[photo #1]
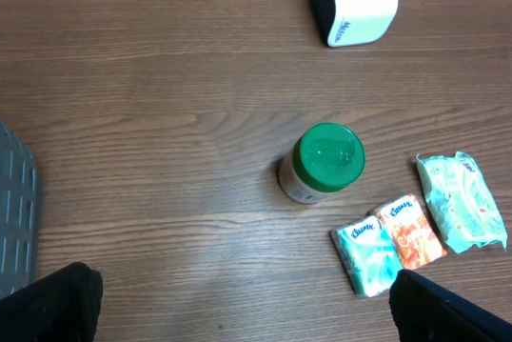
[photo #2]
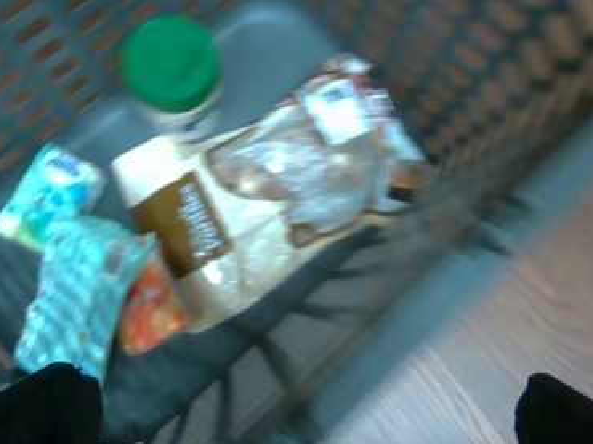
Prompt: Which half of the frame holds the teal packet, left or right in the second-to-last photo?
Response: right

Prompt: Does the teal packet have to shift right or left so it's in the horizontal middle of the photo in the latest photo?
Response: right

